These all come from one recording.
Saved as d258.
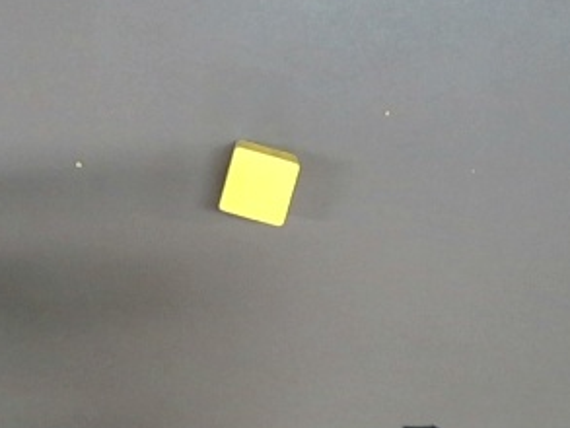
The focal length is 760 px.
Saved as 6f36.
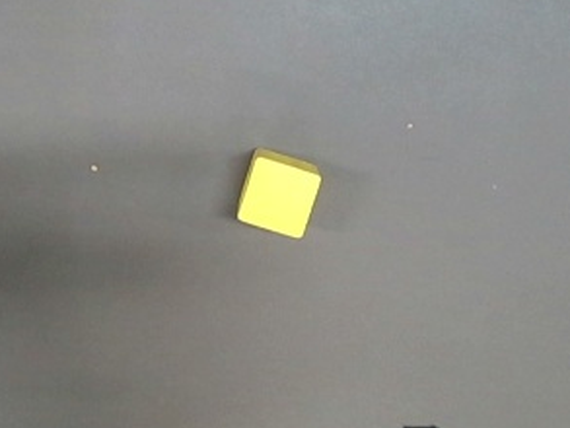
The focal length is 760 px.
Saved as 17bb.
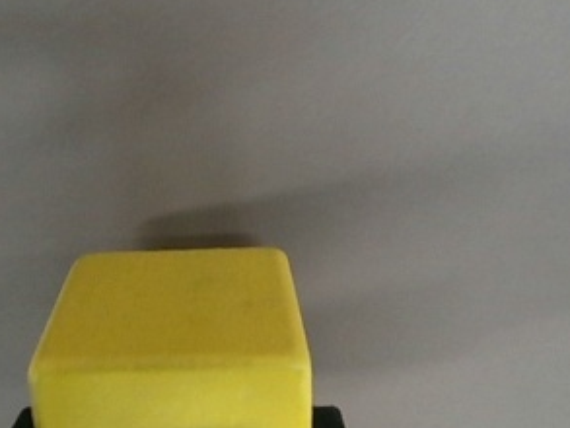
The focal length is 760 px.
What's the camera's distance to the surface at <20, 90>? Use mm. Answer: 168
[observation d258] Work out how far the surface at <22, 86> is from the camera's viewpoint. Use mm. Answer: 579
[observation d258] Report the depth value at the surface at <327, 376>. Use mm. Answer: 645
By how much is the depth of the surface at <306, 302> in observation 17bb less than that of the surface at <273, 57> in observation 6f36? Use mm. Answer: 373
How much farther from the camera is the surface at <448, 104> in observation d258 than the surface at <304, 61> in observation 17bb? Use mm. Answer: 427
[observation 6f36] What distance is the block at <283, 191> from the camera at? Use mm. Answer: 551
